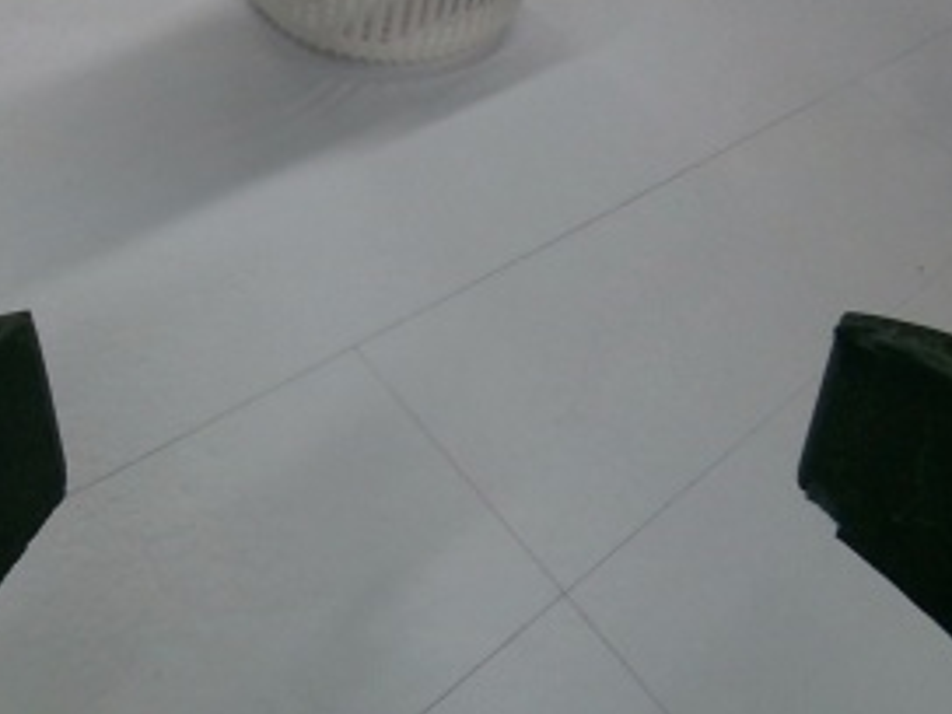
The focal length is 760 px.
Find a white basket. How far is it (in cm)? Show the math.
Pixel: (379, 26)
Edges: (278, 26), (505, 26)
Size in pixels = 505 - 278 = 227 px
Real size: about 9.4 cm
Depth = focal length * real size / size in pixels = 760 * 9.4 / 227 = 31.5 cm
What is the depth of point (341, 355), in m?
0.229
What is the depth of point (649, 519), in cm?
21.8
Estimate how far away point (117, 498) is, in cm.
19.3
